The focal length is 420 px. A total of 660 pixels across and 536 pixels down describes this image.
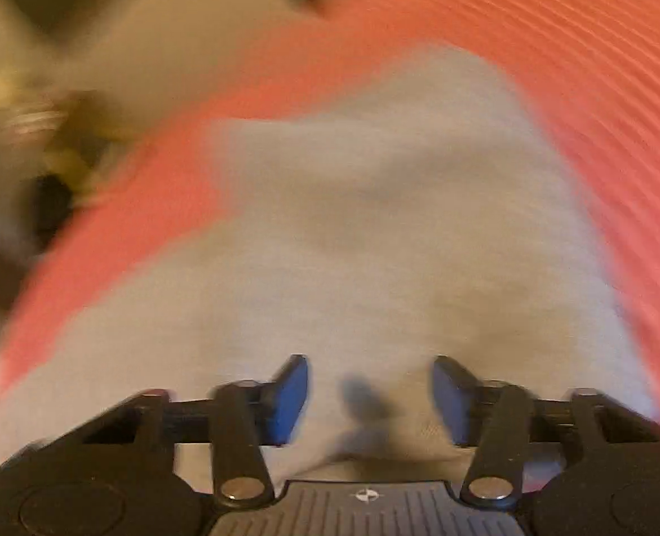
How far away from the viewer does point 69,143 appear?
1.797 metres

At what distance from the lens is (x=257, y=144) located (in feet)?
0.857

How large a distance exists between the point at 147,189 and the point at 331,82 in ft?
0.963

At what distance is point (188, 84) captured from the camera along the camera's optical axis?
70.22 inches

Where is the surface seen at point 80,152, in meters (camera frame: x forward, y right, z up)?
(1.848, -1.309, 0.594)

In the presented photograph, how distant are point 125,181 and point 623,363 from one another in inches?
26.63

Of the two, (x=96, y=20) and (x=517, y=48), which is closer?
(x=517, y=48)

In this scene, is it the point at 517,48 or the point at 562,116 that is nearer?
the point at 562,116

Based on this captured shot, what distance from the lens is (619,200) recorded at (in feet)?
0.488

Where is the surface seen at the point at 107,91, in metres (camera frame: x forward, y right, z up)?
(1.709, -1.096, 0.848)

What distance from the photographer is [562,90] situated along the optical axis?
0.641 ft

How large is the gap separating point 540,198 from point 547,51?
12.7 cm

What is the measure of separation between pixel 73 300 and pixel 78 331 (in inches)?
7.22

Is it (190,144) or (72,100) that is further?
(72,100)

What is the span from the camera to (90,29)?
1468 mm

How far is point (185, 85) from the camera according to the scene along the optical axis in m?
1.782

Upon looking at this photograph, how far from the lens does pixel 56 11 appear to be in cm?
129.4

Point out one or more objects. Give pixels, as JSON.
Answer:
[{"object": "pants", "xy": [390, 234]}]
